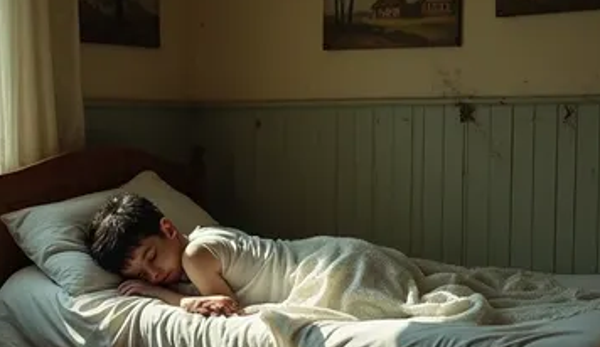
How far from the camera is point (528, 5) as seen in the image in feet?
11.6

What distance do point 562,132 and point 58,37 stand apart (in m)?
1.78

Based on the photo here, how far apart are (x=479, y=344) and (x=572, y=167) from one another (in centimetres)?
131

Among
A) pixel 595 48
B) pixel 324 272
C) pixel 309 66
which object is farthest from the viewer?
pixel 309 66

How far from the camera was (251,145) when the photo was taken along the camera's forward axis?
4198 millimetres

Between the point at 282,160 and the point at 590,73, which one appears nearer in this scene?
the point at 590,73

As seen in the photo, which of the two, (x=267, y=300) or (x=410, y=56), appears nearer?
(x=267, y=300)

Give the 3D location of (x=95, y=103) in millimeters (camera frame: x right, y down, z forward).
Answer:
(-778, -266, 3866)

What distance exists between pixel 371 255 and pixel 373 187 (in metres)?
0.93

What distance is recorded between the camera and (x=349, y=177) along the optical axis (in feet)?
13.0

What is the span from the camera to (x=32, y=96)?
3.45m

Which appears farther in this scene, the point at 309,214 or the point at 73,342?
the point at 309,214

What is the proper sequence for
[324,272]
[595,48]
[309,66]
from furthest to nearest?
[309,66] → [595,48] → [324,272]

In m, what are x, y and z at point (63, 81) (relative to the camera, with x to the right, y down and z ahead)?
(-0.85, -0.33, 3.63)

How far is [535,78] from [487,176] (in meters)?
0.37

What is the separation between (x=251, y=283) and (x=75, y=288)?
0.53 meters

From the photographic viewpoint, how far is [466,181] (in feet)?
12.1

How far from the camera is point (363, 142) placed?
3914 mm

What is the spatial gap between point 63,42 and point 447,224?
1.53 metres

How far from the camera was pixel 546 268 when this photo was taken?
3521 mm

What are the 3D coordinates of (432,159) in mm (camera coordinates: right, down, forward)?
(481, -51, 3758)

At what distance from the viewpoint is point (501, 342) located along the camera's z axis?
2336 millimetres

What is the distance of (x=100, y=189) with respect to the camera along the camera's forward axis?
12.0ft
